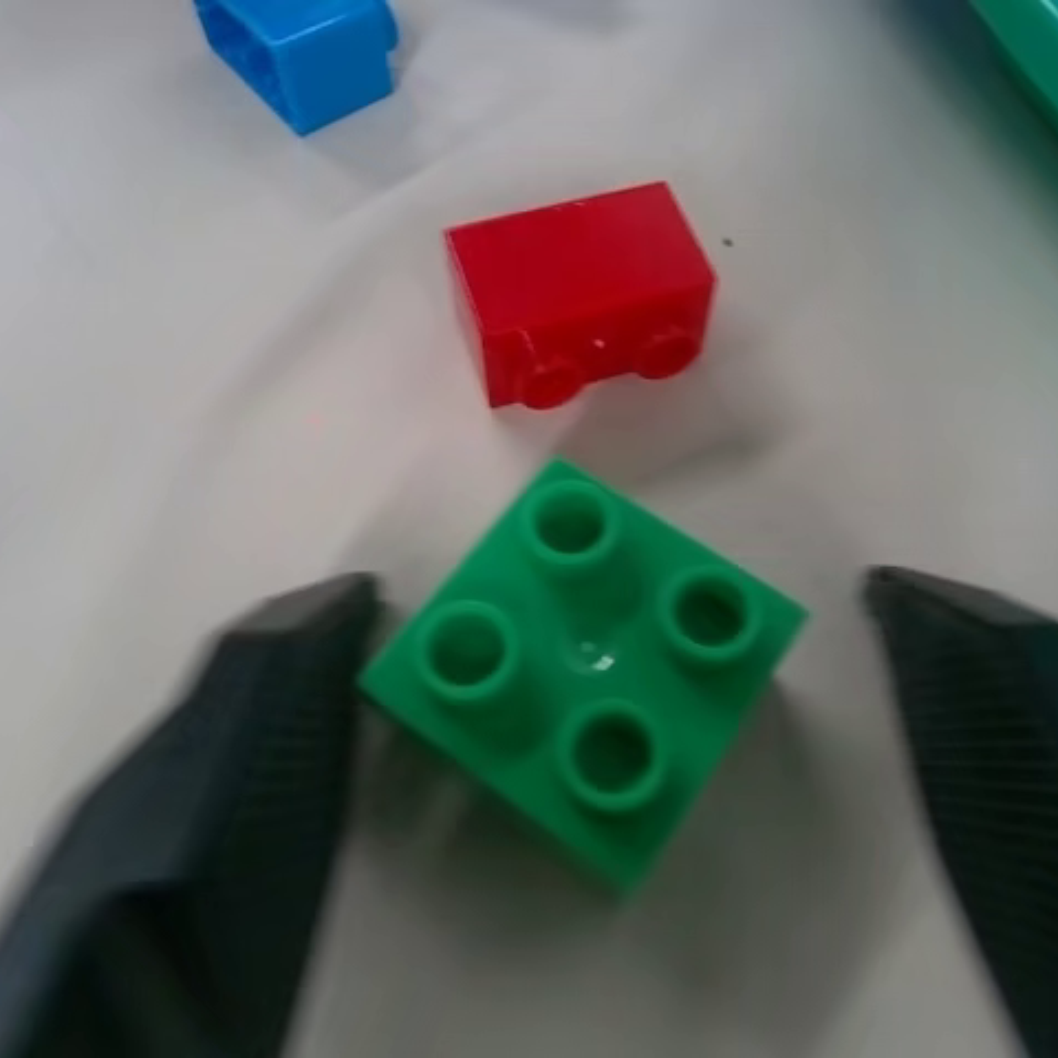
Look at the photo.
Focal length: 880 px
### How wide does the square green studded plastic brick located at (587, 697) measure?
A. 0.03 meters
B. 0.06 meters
A

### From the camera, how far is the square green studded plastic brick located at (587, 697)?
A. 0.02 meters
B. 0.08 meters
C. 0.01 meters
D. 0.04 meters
B

